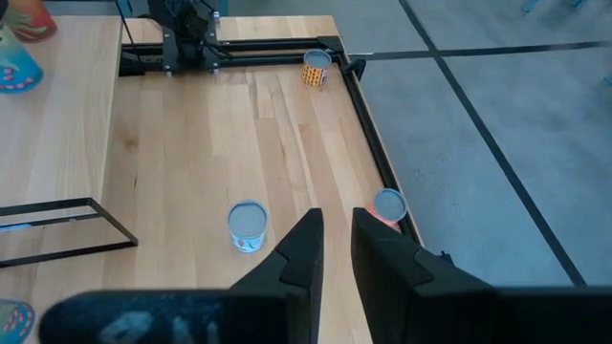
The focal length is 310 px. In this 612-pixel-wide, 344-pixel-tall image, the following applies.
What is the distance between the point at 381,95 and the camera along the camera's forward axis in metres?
2.004

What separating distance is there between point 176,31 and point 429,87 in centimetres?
186.7

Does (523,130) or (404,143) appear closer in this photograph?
(404,143)

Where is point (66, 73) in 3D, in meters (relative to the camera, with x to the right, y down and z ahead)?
(-0.387, -0.157, 0.497)

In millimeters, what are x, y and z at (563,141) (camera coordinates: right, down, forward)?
(1708, -185, 2021)

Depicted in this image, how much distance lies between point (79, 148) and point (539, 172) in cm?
225.0

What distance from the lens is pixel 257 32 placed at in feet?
2.702

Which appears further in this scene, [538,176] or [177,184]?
[538,176]

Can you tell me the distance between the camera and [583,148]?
201.3 cm

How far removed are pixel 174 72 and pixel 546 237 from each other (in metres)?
1.926

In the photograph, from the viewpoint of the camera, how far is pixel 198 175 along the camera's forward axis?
60.5cm

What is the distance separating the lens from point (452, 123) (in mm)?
1963

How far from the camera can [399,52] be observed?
88.92 inches

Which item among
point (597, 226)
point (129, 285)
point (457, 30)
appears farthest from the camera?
point (457, 30)

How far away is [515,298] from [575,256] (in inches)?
84.01

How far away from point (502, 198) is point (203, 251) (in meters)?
1.752

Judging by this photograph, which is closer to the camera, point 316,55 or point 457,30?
point 316,55

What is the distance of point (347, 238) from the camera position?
1.904 ft

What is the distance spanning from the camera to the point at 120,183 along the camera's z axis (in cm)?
57.4

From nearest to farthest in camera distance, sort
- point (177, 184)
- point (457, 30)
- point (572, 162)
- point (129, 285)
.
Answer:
point (129, 285) → point (177, 184) → point (572, 162) → point (457, 30)

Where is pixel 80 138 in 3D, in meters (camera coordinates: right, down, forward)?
(-0.325, -0.046, 0.445)

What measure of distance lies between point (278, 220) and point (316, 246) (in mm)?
514

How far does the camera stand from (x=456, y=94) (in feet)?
6.932
